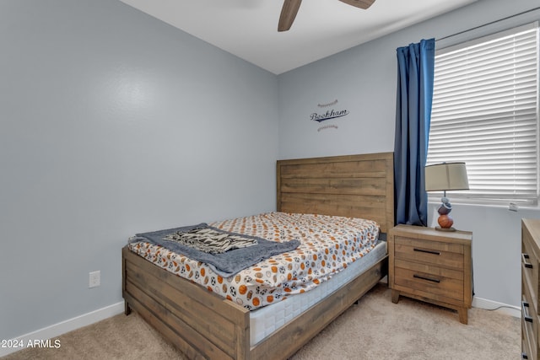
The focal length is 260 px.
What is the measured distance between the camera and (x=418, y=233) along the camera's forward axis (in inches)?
84.9

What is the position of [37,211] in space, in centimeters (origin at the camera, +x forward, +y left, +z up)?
(178, 163, -22)

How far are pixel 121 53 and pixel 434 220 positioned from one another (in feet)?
10.6

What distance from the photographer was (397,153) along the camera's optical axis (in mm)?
2625

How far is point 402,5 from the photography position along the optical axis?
90.0 inches

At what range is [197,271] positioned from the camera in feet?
4.76

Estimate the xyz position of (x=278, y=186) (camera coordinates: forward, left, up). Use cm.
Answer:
(371, -12, -10)

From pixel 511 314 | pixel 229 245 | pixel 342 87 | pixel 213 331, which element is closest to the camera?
pixel 213 331

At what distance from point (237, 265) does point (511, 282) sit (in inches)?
90.9

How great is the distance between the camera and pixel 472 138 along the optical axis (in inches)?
90.4

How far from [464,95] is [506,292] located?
5.68ft

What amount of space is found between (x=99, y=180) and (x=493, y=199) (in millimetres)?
3309

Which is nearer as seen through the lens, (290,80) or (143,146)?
(143,146)

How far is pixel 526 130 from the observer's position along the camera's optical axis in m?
2.05

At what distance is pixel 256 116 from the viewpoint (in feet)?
11.4

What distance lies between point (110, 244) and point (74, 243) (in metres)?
0.25

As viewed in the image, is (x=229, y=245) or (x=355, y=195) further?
(x=355, y=195)

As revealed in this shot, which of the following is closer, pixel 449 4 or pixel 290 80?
pixel 449 4

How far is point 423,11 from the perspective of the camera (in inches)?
93.4

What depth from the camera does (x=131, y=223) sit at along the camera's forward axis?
2.24m

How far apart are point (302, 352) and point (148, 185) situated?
184 centimetres

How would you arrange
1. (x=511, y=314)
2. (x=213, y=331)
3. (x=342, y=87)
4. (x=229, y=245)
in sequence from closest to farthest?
(x=213, y=331)
(x=229, y=245)
(x=511, y=314)
(x=342, y=87)

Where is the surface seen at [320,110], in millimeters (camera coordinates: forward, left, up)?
(3328, -655, 914)
